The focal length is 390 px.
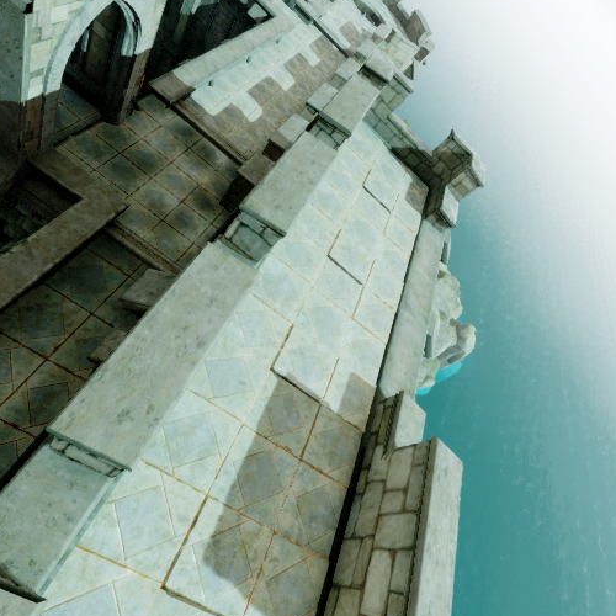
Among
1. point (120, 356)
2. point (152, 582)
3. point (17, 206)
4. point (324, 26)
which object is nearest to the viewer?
point (120, 356)

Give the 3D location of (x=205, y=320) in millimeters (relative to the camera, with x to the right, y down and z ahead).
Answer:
(-936, 122, 3712)

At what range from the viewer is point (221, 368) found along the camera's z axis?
508 cm

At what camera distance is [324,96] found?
51.7 feet

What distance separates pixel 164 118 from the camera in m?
12.8

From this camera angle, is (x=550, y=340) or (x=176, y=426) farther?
(x=550, y=340)

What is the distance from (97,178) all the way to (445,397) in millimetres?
46139

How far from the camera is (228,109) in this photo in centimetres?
1513

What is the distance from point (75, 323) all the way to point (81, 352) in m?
0.69

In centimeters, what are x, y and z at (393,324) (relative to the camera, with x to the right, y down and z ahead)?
(163, 32, 731)

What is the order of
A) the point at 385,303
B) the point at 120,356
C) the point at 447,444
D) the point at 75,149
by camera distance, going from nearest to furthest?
the point at 120,356, the point at 385,303, the point at 75,149, the point at 447,444

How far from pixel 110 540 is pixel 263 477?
1646 millimetres

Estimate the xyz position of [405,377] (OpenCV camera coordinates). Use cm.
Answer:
(175, 123, 685)

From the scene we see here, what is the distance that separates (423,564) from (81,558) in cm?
315

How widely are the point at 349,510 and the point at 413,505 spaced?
1142 millimetres

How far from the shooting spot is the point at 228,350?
525 cm

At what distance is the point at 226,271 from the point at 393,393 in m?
3.78

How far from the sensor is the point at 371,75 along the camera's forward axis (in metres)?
8.75

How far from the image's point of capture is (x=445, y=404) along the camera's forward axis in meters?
48.1

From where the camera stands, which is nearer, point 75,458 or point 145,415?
point 145,415

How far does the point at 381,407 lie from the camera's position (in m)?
6.08

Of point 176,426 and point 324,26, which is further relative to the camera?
point 324,26

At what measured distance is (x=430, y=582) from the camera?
382 cm
